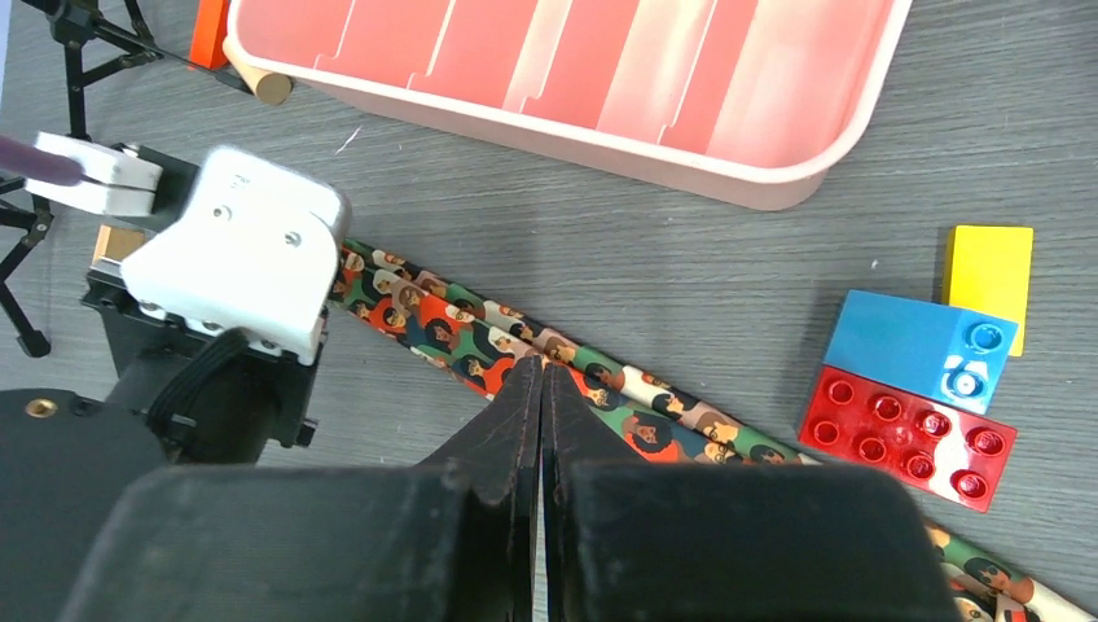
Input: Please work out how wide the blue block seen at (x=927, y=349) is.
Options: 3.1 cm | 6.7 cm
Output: 3.1 cm
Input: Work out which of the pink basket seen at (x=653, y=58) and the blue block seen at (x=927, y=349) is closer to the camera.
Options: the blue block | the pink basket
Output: the blue block
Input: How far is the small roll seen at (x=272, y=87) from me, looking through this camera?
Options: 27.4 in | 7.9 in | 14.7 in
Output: 14.7 in
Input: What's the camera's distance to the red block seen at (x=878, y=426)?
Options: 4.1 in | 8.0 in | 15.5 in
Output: 8.0 in
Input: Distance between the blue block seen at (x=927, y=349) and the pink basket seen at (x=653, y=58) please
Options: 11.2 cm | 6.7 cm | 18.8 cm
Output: 18.8 cm
